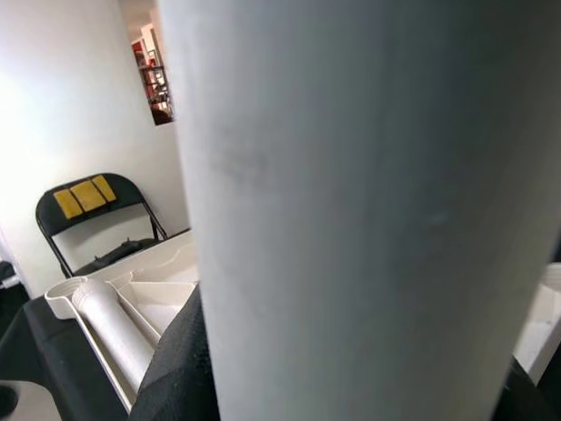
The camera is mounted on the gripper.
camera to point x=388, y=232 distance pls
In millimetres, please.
47 mm
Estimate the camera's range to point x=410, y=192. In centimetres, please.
4.5 cm
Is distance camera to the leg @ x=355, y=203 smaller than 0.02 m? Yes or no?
no
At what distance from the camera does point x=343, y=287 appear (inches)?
2.0 in
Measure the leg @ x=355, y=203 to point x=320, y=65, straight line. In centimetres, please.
1.7 cm
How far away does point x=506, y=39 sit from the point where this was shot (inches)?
1.5 in
